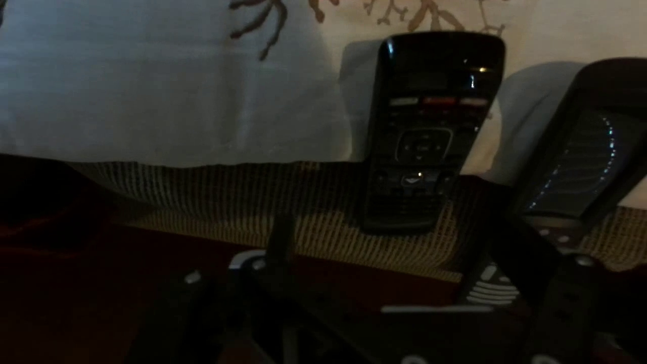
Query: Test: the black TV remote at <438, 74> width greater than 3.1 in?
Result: no
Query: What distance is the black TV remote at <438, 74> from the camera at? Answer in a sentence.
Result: Seen from the camera, the black TV remote at <438, 74> lies at a depth of 15.0 cm.
